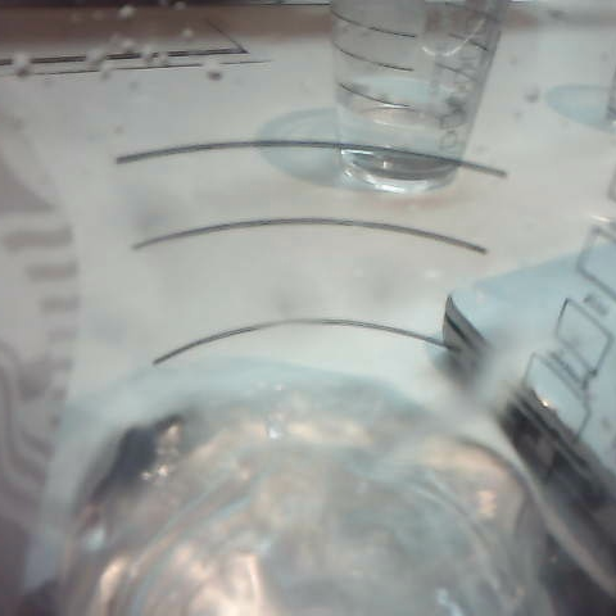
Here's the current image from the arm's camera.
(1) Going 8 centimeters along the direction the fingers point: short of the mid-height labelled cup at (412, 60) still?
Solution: yes
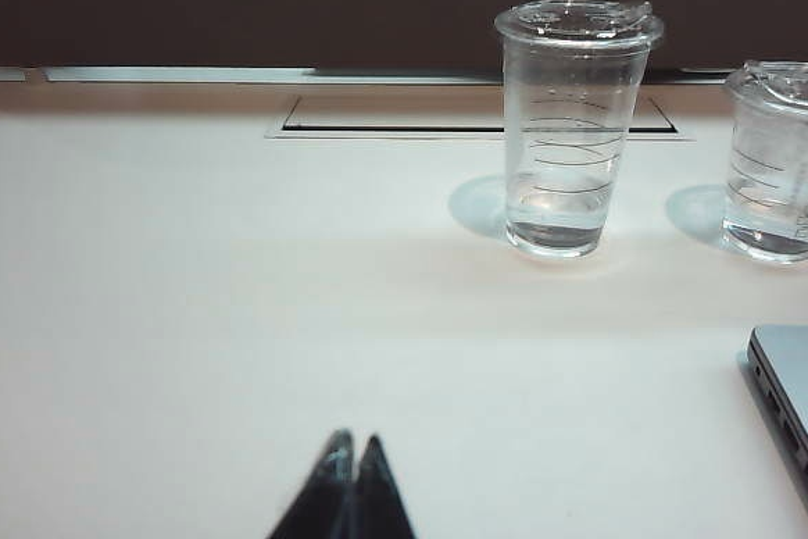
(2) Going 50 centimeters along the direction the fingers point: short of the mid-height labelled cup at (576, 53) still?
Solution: no
